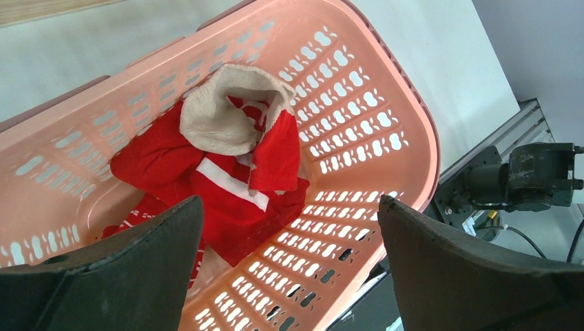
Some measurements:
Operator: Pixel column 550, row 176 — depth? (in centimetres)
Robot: 37.4 centimetres
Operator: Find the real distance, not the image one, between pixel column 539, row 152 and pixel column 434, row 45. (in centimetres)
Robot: 25.5 centimetres
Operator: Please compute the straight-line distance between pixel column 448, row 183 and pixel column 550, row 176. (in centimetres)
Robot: 13.6 centimetres
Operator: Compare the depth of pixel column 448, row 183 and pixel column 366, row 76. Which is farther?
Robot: pixel column 448, row 183
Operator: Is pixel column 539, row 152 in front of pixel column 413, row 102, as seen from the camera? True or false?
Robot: false
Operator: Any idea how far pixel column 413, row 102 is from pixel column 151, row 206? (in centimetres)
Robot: 25.1 centimetres
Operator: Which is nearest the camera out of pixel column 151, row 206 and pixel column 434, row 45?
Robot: pixel column 151, row 206
